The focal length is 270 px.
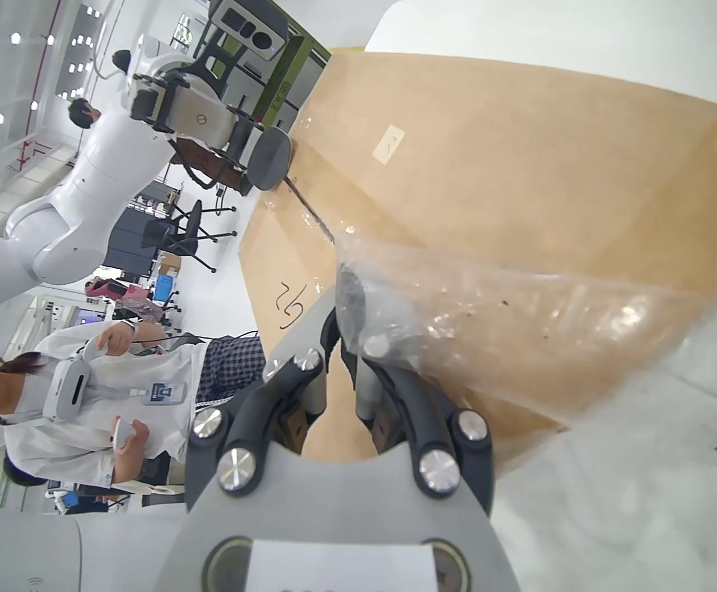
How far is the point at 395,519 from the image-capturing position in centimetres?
5.0

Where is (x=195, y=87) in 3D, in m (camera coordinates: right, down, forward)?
(-0.139, -0.182, 0.236)

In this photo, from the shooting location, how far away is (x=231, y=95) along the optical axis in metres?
1.613

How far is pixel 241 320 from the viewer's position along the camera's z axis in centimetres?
207.4

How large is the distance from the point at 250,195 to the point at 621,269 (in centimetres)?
281.3

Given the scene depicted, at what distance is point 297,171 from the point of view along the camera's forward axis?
24.6 cm

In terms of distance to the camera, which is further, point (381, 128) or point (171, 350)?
point (171, 350)

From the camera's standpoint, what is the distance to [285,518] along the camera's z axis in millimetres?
51

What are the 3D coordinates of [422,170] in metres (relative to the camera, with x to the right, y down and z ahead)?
(0.039, -0.058, 0.133)

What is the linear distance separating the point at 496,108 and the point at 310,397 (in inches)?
5.34

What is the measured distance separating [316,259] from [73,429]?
3.012 ft

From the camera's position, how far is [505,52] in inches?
10.91

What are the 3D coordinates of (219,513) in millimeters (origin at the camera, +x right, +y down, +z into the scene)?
(-26, 47, 51)

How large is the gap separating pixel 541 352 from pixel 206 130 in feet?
1.013

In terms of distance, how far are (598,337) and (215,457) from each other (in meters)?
0.113

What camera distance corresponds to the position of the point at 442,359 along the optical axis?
0.092 meters

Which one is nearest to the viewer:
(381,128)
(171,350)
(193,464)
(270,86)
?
(193,464)

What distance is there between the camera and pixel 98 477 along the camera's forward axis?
2.279ft

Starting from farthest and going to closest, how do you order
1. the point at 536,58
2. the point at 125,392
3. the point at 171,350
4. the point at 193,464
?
the point at 171,350, the point at 125,392, the point at 536,58, the point at 193,464

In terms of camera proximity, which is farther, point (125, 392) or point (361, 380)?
point (125, 392)

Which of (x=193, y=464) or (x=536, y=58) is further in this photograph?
(x=536, y=58)

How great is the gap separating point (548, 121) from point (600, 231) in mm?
46

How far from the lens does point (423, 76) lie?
14.3cm
